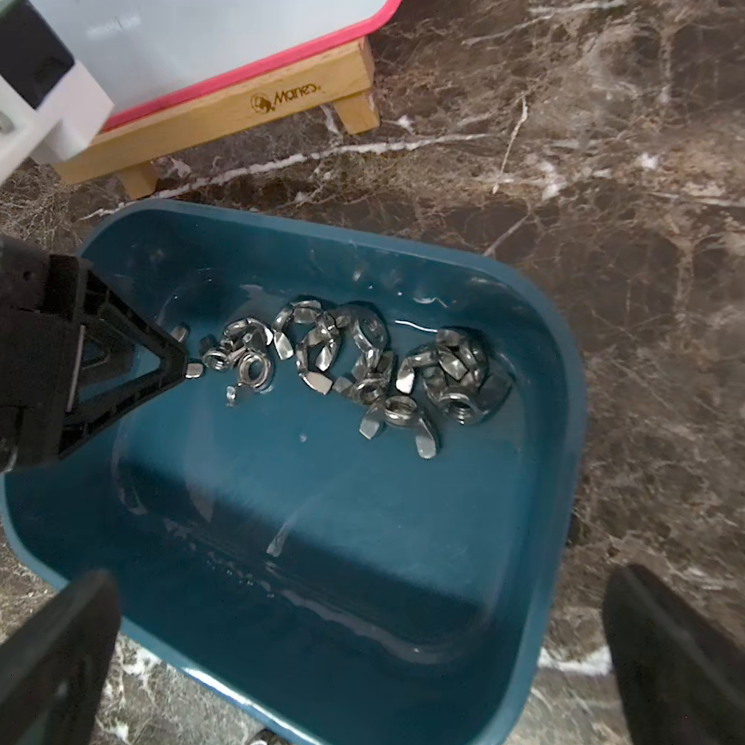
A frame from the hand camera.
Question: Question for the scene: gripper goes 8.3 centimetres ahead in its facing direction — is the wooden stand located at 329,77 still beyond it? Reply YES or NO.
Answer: YES

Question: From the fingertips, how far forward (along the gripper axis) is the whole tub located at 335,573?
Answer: 9.8 centimetres

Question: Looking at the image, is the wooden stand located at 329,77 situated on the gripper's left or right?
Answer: left

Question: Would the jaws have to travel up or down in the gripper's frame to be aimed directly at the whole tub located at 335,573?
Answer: down

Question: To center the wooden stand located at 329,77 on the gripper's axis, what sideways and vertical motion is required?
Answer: left 1.3 centimetres, up 7.5 centimetres

